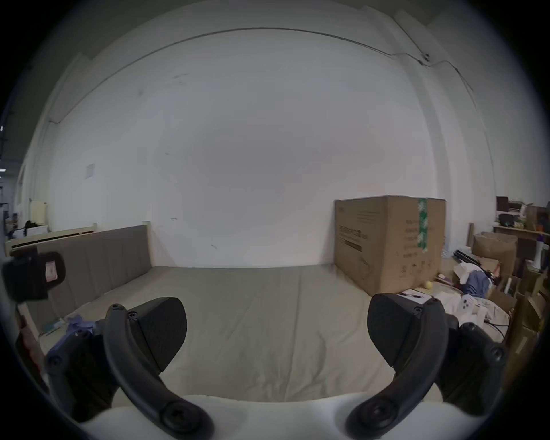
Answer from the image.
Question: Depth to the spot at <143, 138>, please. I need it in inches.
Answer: The camera is 41.8 inches from the spot at <143, 138>.

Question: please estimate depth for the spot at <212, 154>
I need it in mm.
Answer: The camera is 1123 millimeters from the spot at <212, 154>.

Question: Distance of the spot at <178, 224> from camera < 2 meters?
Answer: Yes

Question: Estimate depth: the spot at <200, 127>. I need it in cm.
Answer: Around 109.8 centimeters.

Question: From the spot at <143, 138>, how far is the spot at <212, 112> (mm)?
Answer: ~726 millimeters

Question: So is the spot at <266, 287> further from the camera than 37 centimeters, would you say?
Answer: Yes

